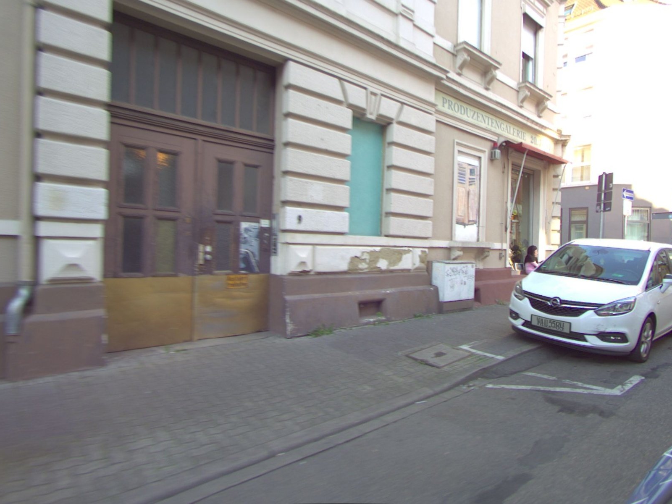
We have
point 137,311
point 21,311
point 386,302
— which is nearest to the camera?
point 21,311

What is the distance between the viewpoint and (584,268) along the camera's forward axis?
20.8ft

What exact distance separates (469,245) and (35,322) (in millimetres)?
8145

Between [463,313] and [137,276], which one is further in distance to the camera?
[463,313]

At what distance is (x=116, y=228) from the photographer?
4.97 m

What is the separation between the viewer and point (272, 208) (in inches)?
247

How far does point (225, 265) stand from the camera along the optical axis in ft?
19.3

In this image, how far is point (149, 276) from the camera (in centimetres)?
523

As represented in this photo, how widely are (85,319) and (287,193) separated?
2.95m

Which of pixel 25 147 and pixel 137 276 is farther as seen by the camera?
pixel 137 276

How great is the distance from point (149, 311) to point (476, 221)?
24.5 ft

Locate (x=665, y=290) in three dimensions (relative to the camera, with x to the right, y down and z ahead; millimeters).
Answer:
(4888, 553, 6104)

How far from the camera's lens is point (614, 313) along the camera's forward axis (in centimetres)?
541

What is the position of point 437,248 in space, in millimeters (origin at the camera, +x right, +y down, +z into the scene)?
(2162, -64, 8834)

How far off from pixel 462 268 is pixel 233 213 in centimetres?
498

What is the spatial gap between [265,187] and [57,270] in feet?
9.34

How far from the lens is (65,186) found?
4.32 metres

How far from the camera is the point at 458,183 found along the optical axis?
368 inches

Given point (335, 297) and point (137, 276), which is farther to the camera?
point (335, 297)

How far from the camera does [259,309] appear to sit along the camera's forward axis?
6178 millimetres

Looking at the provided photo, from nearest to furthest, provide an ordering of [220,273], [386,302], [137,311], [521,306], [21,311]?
[21,311] → [137,311] → [220,273] → [521,306] → [386,302]

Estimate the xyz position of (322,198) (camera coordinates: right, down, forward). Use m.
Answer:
(-0.20, -0.80, 6.49)

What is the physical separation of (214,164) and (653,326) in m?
6.48
